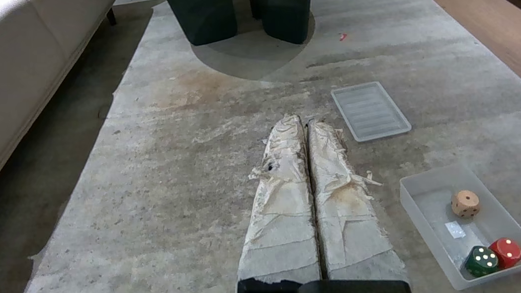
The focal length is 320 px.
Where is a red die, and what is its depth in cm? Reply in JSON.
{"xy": [506, 252], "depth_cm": 65.5}
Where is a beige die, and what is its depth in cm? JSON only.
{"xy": [465, 204], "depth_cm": 74.3}
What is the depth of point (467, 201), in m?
0.744
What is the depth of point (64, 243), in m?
0.860
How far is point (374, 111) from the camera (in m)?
1.067
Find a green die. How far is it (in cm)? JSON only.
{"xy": [481, 260], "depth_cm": 64.9}
